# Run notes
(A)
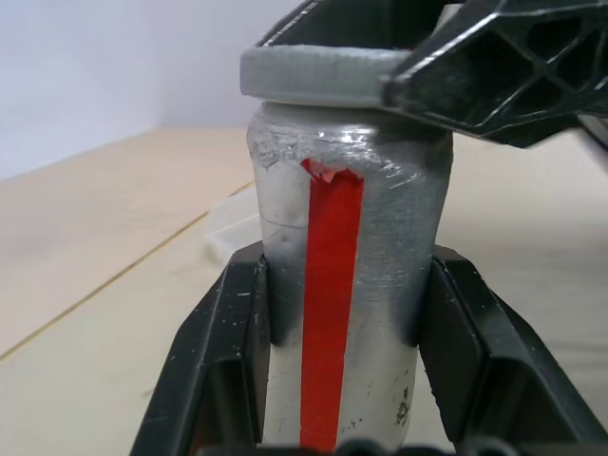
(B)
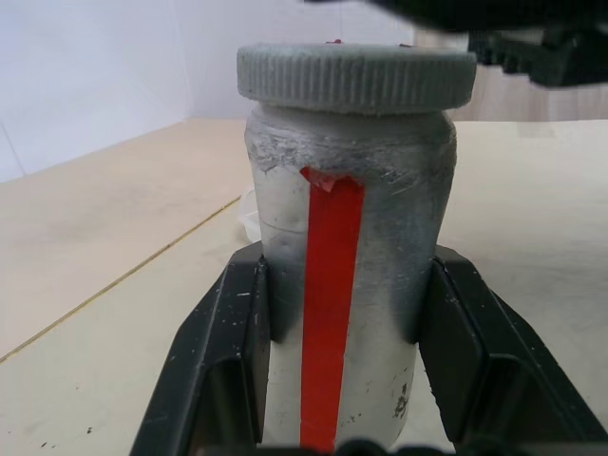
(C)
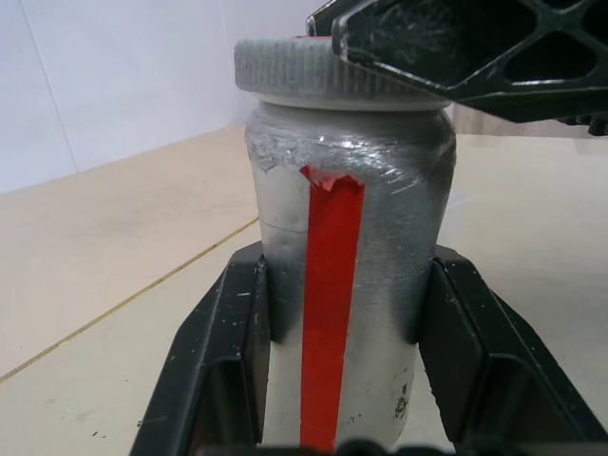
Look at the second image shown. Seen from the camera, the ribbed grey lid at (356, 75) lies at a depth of 6cm.
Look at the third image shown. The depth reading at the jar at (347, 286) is 7cm.
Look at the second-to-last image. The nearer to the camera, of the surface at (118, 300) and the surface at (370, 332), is the surface at (370, 332).
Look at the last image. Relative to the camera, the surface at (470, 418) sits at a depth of 7cm.
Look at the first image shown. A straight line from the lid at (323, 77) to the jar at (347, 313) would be 4cm long.
